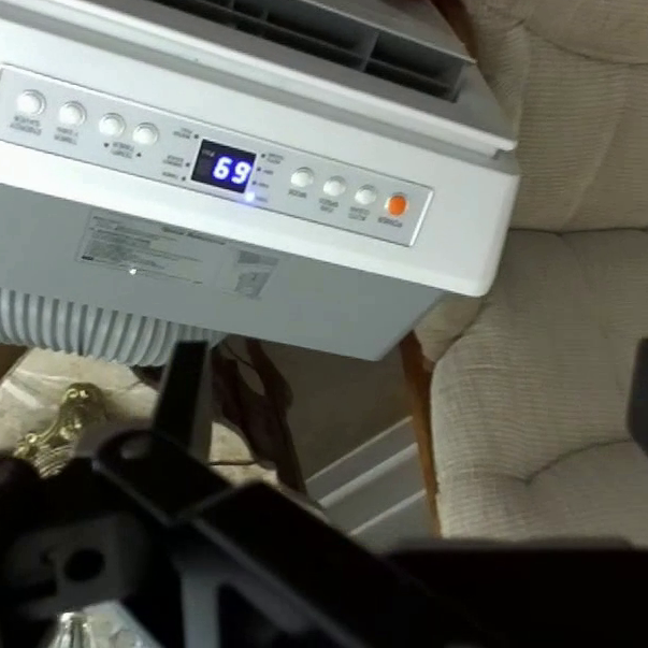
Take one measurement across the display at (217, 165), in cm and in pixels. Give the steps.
True size ≈ 3.9 cm
Edges: (197, 159), (250, 175)
Size in pixels = √((250 − 197)² + (175 − 159)²) = 55 px
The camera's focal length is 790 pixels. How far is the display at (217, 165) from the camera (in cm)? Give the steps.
Depth = focal length × true size ÷ size in pixels = 790 × 3.9 ÷ 55 = 56.0 cm
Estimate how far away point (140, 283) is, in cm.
61.3
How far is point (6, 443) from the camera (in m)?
0.95
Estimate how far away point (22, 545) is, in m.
0.10
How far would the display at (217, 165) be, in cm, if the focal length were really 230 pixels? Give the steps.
Depth = focal length × true size ÷ size in pixels = 230 × 3.9 ÷ 55 = 16.3 cm
